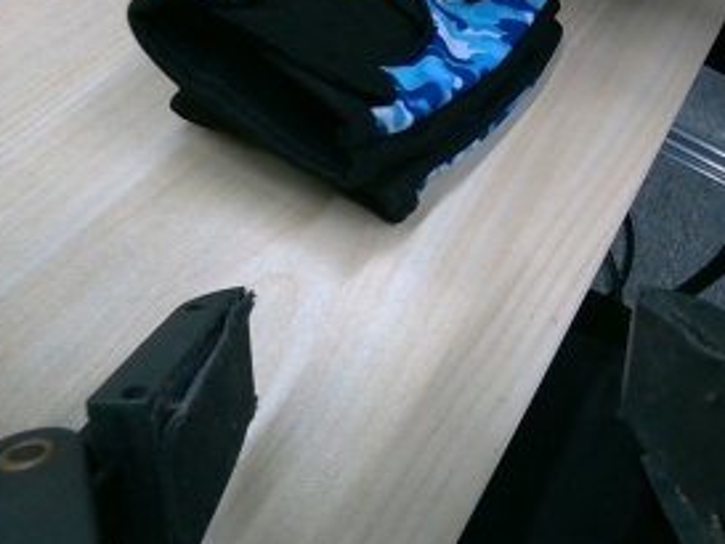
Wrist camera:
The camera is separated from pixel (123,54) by 17.3 centimeters.
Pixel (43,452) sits 6.5 centimeters from the camera.
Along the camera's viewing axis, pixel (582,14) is 20.7 centimeters out.
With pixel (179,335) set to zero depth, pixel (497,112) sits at 8.3 centimeters.
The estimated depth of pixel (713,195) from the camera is 106.3 centimeters.
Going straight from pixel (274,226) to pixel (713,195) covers 115.6 centimeters.
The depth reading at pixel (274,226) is 14.8 centimeters.
